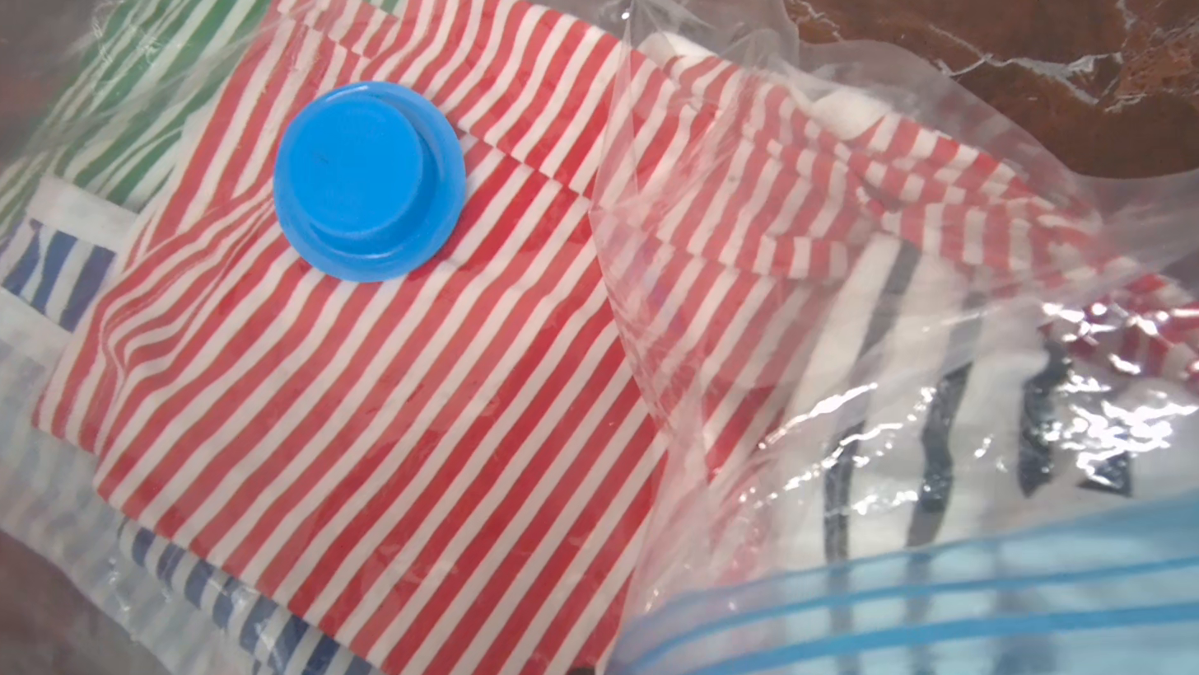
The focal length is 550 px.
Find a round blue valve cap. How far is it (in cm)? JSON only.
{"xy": [366, 183], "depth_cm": 14.1}
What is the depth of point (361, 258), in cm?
14.4
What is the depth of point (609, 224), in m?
0.157
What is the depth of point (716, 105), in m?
0.172
